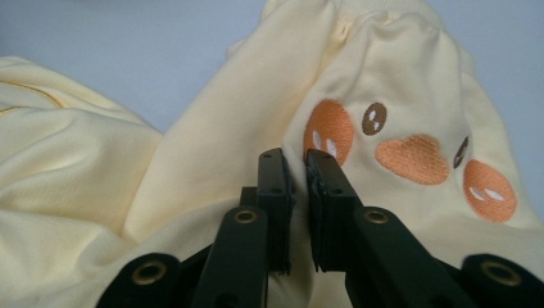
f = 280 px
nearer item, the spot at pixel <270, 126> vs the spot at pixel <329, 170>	spot at pixel <329, 170>
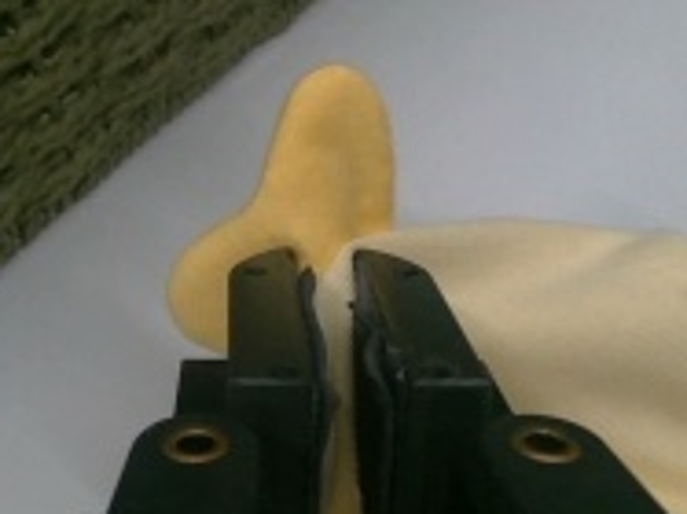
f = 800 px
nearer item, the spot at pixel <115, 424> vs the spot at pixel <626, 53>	spot at pixel <115, 424>
